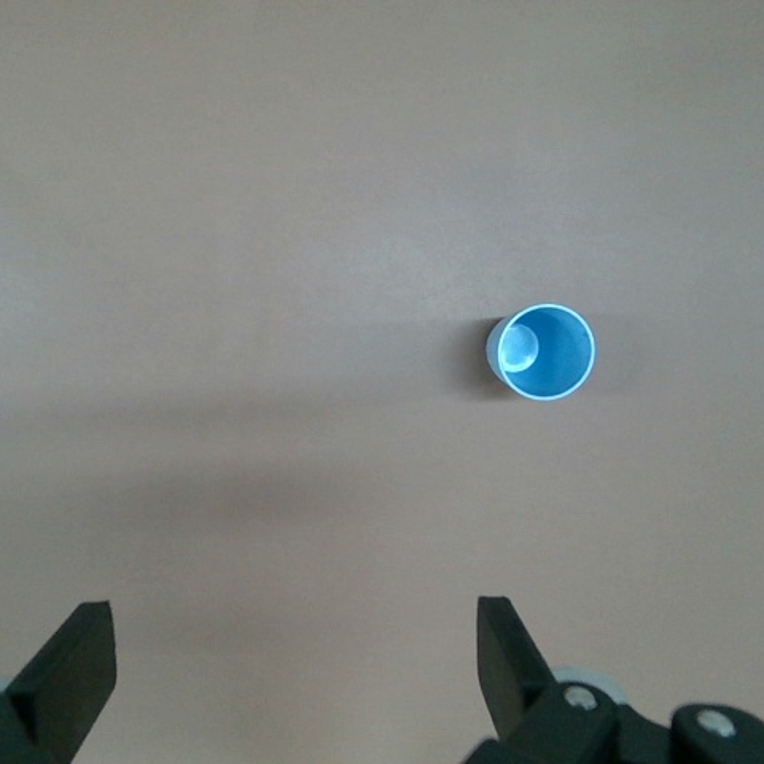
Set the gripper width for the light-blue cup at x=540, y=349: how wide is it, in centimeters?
About 9.2 centimeters.

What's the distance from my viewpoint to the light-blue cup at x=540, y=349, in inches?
Maybe 23.6 inches.

